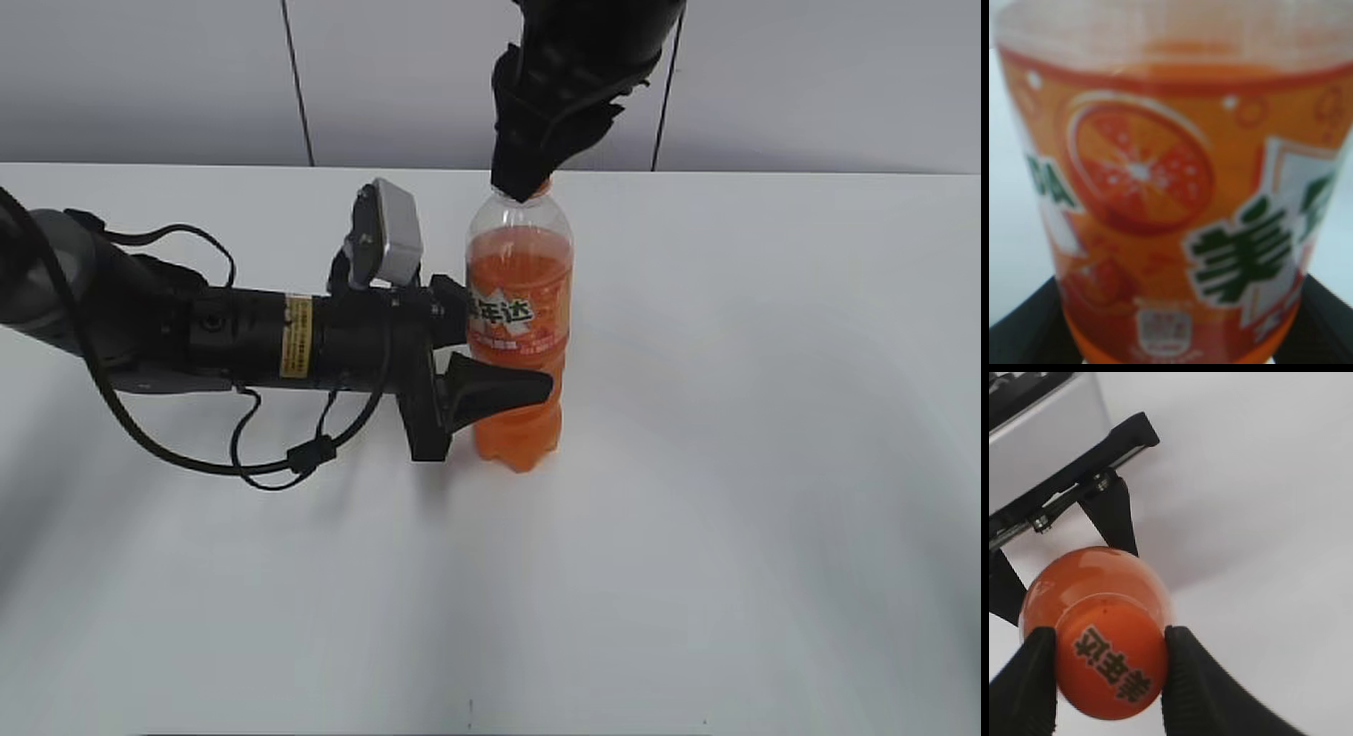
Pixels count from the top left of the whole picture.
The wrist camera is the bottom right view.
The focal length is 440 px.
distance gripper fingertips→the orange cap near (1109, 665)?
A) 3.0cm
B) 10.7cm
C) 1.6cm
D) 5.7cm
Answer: C) 1.6cm
